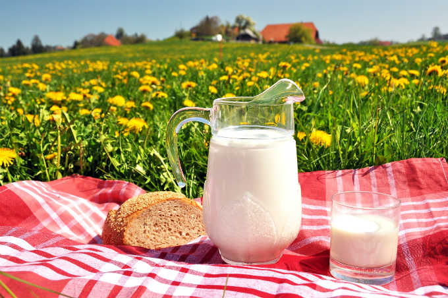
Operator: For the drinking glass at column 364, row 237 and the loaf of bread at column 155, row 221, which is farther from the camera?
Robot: loaf of bread
